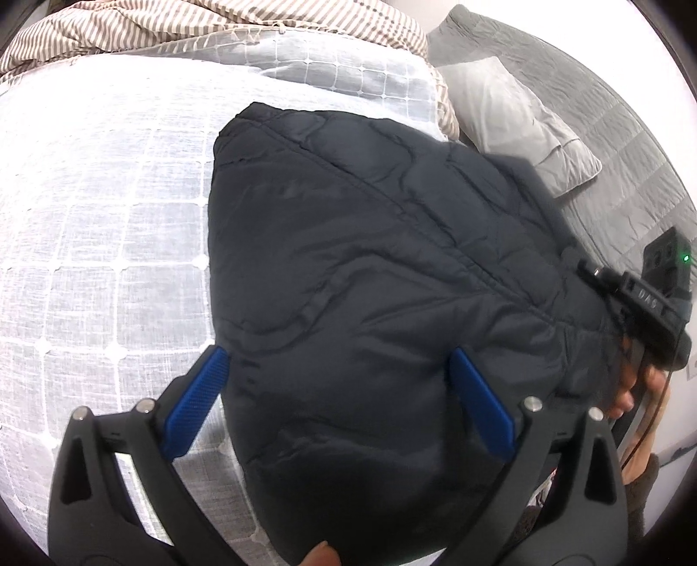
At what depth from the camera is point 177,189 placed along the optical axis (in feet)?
0.65

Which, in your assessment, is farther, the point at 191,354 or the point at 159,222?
the point at 159,222

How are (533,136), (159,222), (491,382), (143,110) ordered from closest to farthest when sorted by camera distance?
1. (491,382)
2. (159,222)
3. (143,110)
4. (533,136)

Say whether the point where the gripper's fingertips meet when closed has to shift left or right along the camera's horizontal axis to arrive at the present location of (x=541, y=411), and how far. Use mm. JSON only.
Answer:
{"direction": "right", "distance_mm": 68}

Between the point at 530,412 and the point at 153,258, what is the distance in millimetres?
224

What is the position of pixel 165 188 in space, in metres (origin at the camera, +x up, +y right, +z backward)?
(0.079, -0.152, -0.192)

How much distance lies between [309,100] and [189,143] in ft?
0.97

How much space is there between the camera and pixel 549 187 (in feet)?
1.89

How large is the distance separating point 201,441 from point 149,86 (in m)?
0.52

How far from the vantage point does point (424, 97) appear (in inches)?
22.96

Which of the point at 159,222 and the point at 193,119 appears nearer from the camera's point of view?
the point at 159,222

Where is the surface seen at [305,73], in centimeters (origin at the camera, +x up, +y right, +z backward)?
(46.0, -7.2, -46.9)

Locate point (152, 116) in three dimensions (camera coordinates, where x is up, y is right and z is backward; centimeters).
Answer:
(22.2, -25.4, -25.1)

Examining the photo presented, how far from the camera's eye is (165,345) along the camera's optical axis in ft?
0.44

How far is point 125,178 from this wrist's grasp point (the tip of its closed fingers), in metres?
0.24

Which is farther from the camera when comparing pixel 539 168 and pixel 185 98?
pixel 539 168

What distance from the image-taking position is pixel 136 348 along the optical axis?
0.12 m

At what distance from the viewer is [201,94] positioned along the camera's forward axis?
32.1cm

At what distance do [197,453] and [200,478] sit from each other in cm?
1.5

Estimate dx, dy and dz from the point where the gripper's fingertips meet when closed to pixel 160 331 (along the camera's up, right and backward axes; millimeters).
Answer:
(2, -109, -7)

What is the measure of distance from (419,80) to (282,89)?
1.280ft

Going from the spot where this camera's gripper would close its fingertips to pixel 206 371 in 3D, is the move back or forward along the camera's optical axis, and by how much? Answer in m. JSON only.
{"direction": "back", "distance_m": 0.039}

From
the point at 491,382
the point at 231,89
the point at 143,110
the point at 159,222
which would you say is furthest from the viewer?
the point at 231,89

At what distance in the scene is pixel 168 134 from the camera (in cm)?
24.7

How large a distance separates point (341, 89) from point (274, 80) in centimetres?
16.4

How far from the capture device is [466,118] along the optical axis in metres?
0.68

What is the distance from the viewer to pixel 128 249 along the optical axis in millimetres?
150
